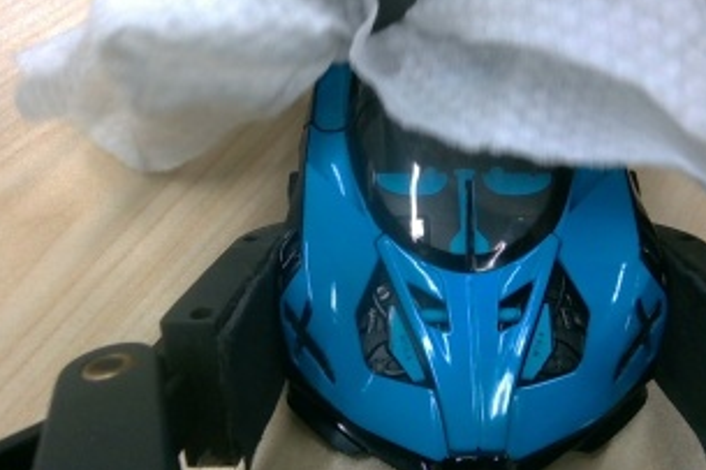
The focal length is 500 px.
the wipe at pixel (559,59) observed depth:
7.6 centimetres.
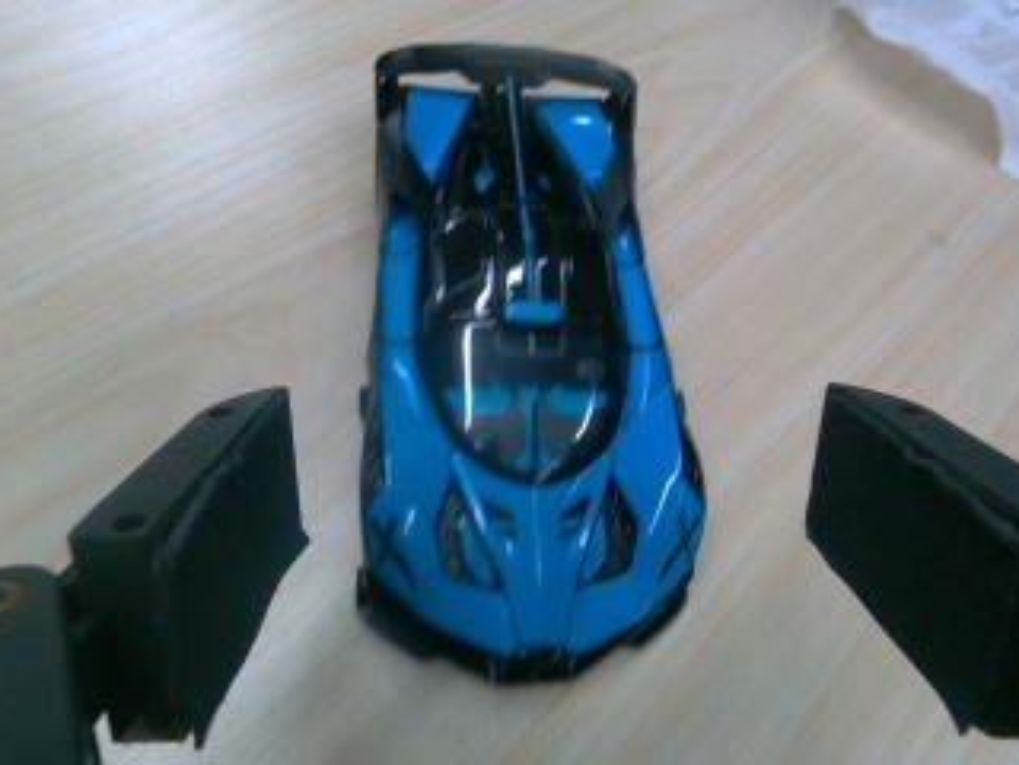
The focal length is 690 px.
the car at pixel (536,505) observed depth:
13.0 centimetres.
